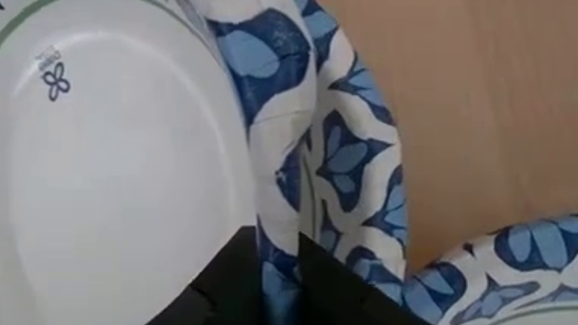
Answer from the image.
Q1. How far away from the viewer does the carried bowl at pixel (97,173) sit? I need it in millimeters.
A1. 148 mm, roughly.

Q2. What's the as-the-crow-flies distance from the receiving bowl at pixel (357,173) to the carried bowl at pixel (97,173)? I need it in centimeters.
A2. Around 8.1 cm.

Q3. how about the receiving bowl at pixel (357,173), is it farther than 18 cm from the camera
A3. no

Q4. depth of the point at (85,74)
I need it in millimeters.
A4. That's 148 mm.

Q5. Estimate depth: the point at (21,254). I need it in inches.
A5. About 6.1 in from the camera.

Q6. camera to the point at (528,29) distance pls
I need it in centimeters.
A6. Maybe 20.5 cm.

